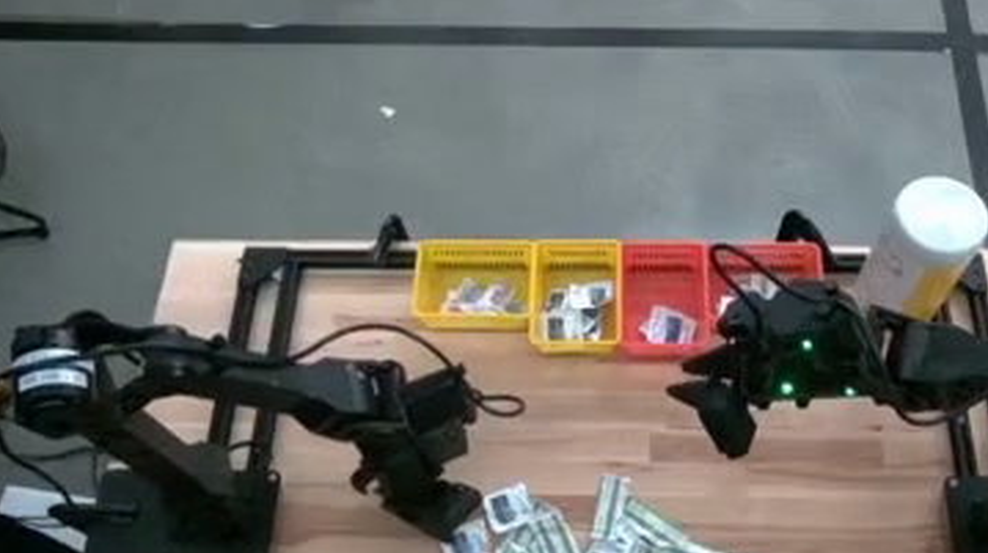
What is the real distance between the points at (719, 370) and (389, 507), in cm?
40.5
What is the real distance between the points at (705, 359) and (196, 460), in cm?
53.2
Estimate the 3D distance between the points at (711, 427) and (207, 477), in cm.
51.5
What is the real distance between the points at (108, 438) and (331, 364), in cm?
20.0
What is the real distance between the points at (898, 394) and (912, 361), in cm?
3.1
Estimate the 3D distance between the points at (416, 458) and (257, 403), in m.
0.211
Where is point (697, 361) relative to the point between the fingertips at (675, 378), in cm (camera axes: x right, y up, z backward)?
2.3, 1.7, 0.2
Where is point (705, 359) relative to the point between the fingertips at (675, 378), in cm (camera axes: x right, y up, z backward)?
3.1, 2.0, 0.8
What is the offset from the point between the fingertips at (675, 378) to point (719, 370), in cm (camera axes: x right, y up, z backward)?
4.6, 0.9, 0.4
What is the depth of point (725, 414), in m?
0.806
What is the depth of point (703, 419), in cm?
81.6
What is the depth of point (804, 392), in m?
0.829
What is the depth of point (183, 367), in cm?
70.1
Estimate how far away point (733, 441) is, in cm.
82.1
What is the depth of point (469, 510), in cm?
93.2
